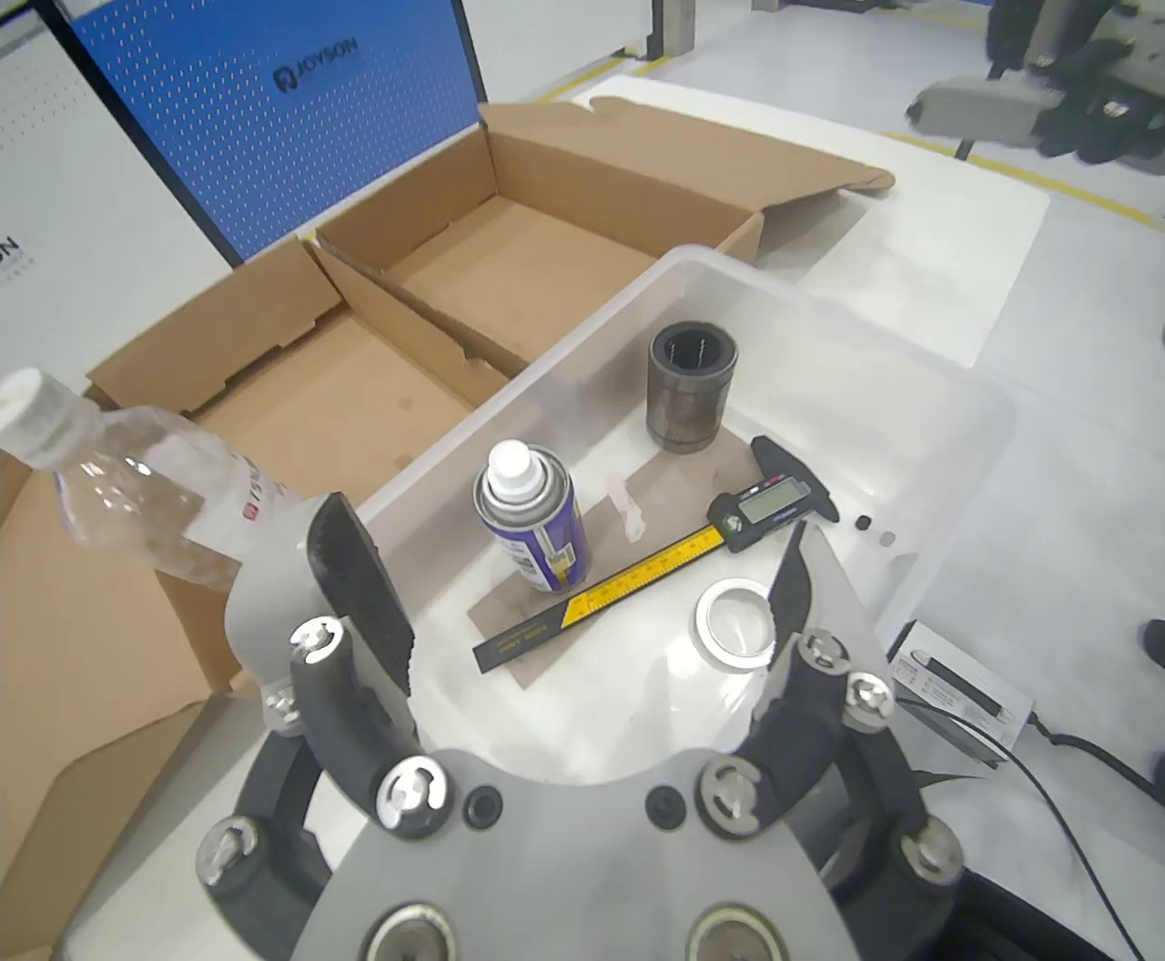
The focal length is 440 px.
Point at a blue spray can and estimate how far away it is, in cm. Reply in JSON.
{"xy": [531, 519], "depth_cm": 18.3}
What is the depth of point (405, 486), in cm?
20.0
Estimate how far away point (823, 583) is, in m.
0.098
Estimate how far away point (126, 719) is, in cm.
20.6
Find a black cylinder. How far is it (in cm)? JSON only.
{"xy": [690, 385], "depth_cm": 24.5}
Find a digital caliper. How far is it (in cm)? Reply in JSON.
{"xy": [654, 565], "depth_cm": 25.8}
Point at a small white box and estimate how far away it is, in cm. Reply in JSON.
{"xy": [965, 692], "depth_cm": 75.3}
